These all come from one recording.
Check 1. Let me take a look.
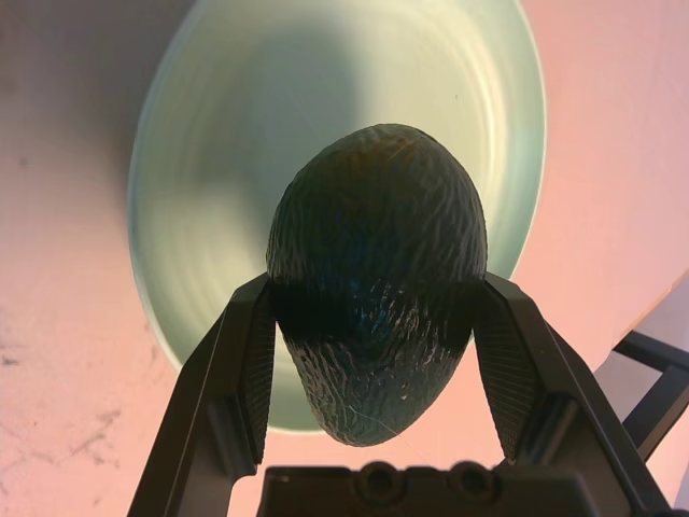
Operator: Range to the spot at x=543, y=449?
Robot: Roughly 83mm.
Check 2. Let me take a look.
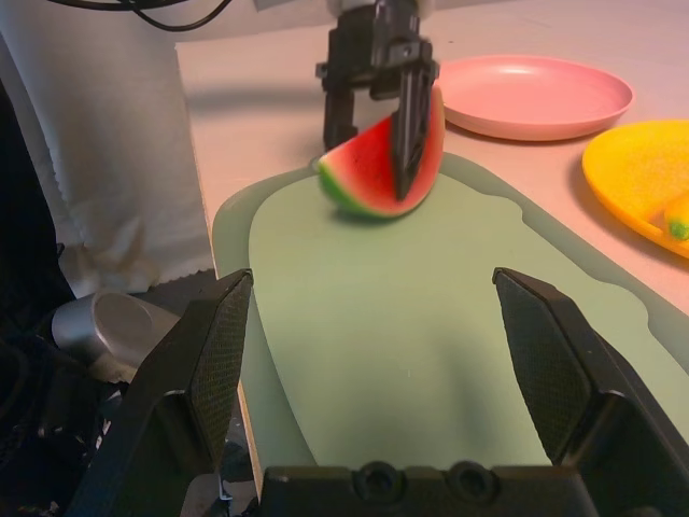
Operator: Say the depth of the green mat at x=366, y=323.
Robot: I'd say 214mm.
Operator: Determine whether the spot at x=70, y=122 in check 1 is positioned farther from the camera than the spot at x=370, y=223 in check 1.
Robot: yep
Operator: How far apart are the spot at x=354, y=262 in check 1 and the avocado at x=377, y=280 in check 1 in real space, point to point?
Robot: The distance is about 6mm.
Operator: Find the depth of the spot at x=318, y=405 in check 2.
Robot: Roughly 180mm.
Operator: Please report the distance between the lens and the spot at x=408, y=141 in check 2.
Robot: 259mm or so.
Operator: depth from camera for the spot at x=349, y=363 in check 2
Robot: It's 196mm away.
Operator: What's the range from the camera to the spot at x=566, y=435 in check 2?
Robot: Maybe 84mm.
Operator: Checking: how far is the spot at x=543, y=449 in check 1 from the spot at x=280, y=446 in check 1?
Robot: Roughly 165mm.
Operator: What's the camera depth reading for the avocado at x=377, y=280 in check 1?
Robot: Around 90mm.
